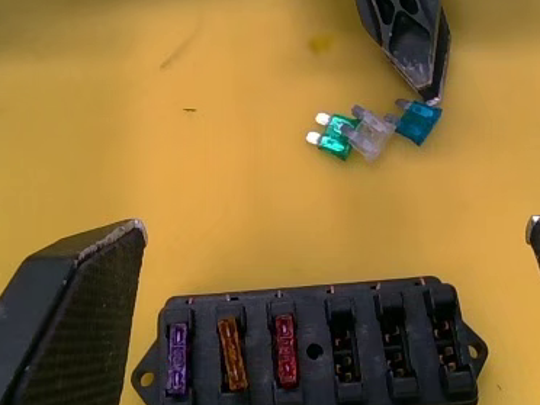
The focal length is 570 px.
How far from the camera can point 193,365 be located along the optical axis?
0.16 metres

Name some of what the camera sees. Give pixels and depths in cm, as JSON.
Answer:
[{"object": "fuse box", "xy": [318, 365], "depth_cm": 16.2}]

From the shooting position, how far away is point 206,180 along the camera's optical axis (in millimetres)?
215

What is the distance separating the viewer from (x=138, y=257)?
104mm

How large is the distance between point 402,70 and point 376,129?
2.8cm

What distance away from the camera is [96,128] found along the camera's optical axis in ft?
0.74

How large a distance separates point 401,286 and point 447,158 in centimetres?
6.4

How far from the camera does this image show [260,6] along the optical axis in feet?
0.82

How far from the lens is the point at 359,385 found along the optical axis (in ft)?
0.51

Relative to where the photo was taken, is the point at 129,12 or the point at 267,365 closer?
the point at 267,365

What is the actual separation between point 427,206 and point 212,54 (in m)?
0.11

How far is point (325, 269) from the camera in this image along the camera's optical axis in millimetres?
202

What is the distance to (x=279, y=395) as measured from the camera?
156 mm

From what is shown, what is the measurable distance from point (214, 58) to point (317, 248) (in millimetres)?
95

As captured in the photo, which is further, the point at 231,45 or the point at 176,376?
the point at 231,45

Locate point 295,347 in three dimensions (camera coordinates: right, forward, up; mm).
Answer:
(7, 162, -41)

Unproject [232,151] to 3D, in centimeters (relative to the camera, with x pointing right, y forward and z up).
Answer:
(-1.4, 22.0, 2.0)
